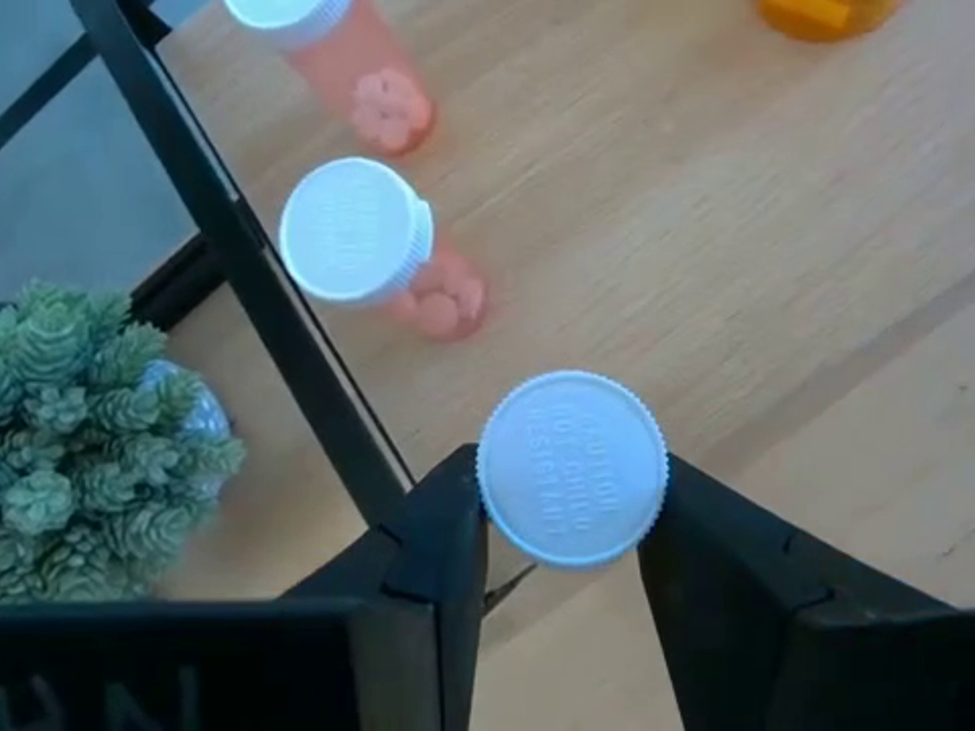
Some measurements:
the pink bottle @ (569, 468) width estimate ... 2.6 centimetres.
camera depth of the pink bottle @ (569, 468) ... 8.9 centimetres.
estimated 3D distance, the spiky green potted plant @ (27, 439) to the pink bottle @ (569, 468) ... 23.5 centimetres.
